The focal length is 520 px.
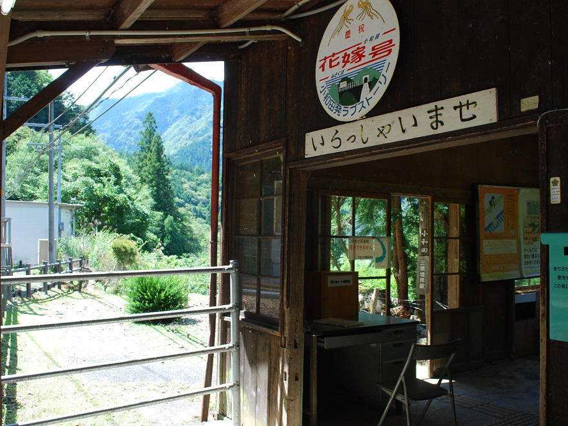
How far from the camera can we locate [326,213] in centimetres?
479

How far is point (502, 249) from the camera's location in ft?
19.6

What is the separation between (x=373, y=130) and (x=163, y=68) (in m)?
2.26

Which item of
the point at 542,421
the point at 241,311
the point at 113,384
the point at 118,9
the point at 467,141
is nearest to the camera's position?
the point at 542,421

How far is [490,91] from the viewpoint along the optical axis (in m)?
2.35

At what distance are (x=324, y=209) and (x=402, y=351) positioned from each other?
1.44m

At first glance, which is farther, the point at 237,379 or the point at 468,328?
the point at 468,328

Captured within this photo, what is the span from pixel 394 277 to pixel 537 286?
2.56 m

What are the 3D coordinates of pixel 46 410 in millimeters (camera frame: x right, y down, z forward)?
(-2708, 2248, 5879)

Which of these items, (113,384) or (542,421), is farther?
(113,384)

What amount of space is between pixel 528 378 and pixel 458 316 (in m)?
0.91

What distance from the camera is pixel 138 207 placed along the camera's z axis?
35031 mm

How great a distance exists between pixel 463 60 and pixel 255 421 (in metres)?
3.09

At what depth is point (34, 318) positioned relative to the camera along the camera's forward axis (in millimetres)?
11039

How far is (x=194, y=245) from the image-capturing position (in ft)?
146

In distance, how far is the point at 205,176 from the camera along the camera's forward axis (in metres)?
74.2

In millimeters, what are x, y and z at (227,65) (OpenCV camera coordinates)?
(-504, -1300, 4563)

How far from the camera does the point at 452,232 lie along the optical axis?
5730 mm

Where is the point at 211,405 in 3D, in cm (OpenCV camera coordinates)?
(-79, 211, 567)

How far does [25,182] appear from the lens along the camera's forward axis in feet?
127

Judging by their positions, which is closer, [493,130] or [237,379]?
[493,130]

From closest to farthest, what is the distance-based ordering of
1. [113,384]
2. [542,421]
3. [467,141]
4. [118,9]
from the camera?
[542,421], [467,141], [118,9], [113,384]

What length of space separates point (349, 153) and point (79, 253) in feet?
66.8
